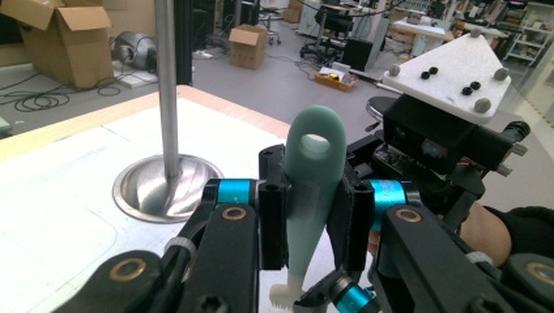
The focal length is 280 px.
The photo places the spot at pixel 86,20 at a depth of 1739 mm.
The photo places the brush at 314,189 at a depth of 89 mm.
The photo places the spot at pixel 28,44 at a depth of 1954 mm.
The photo places the spot at pixel 476,78 at a depth of 135 mm.
The photo places the spot at pixel 106,124 at a depth of 502 mm.
The photo places the spot at pixel 488,84 at a depth of 132 mm.
Measured from the camera, the spot at pixel 295,159 is 87 mm away.
